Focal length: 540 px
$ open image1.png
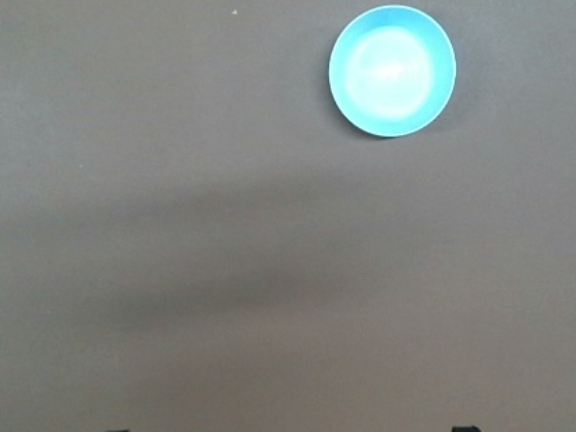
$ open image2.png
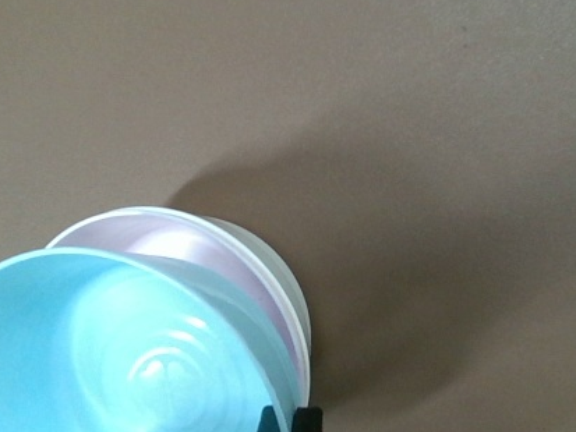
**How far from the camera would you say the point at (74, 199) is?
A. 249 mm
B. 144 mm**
A

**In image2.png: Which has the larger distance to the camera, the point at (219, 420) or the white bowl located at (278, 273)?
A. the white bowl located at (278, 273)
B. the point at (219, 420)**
A

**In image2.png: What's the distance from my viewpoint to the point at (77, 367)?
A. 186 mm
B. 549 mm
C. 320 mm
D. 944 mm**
A

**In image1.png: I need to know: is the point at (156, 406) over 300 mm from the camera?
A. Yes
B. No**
A

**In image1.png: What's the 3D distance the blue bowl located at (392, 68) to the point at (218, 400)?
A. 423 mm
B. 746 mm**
A

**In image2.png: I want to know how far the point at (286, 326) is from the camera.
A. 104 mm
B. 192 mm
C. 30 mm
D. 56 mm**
B

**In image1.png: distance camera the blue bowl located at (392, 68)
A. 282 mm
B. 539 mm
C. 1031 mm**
B

